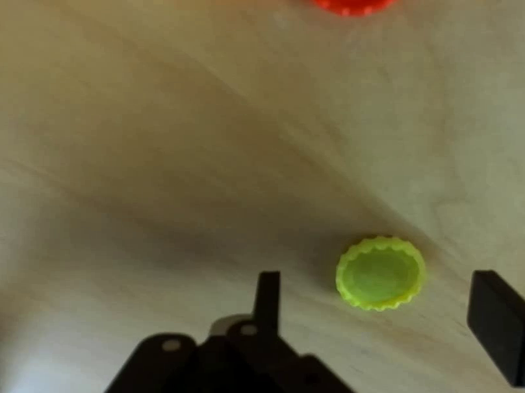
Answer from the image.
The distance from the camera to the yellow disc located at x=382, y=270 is 16.8 cm.
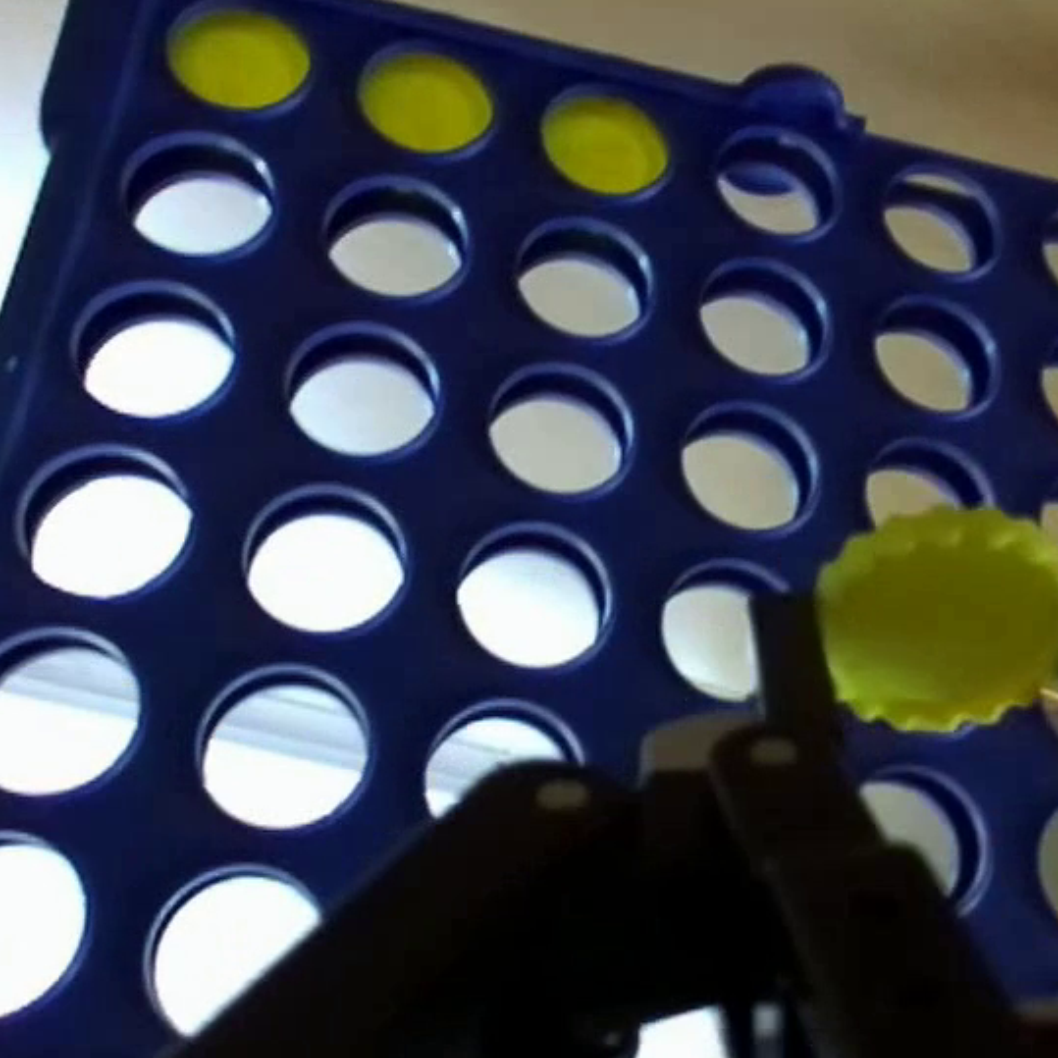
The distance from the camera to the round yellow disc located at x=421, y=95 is 27.7 cm.
